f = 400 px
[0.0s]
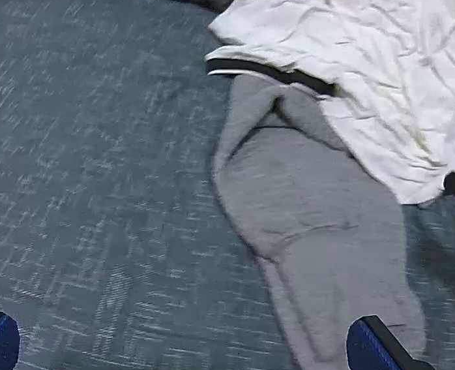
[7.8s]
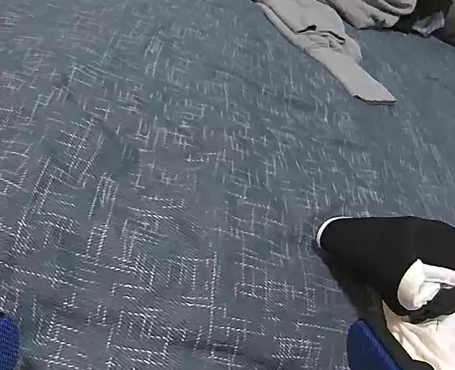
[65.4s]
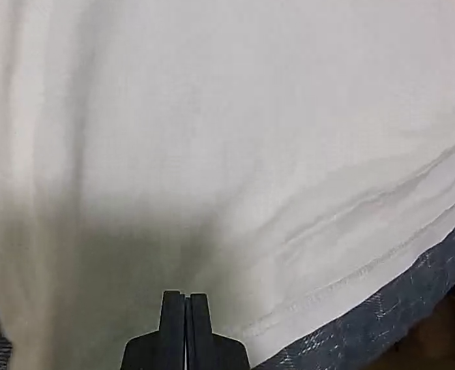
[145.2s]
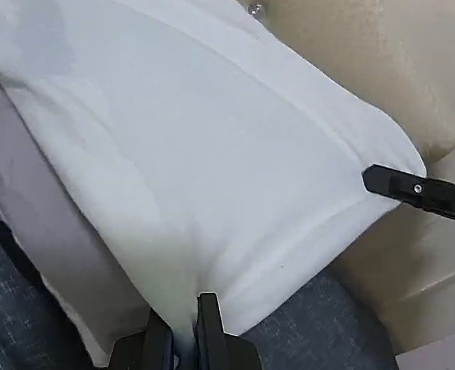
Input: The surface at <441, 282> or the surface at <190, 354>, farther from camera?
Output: surface at <441, 282>
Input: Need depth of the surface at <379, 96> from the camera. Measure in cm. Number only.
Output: 38.6
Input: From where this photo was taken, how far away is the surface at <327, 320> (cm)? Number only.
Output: 40.4
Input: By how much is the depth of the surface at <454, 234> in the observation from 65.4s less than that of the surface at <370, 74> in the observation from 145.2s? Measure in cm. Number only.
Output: 16.0
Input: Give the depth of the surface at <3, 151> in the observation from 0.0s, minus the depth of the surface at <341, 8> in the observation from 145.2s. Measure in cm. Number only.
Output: -13.1
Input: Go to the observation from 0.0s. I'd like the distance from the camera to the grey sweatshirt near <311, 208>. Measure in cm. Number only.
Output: 28.5
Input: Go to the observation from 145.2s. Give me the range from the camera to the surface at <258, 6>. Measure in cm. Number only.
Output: 41.1
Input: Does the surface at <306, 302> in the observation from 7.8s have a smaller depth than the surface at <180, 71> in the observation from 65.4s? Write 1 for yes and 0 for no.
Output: 0
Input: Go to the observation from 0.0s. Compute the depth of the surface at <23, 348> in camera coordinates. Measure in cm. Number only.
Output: 17.2
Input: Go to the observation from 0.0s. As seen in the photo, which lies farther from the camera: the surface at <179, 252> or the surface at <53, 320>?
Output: surface at <179, 252>
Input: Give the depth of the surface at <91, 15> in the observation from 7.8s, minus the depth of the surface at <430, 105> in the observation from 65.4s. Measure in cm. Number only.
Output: 7.4
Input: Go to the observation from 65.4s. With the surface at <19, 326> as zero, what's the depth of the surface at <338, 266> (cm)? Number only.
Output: 5.8
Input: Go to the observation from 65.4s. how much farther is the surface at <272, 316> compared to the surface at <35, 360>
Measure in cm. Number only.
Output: 4.1
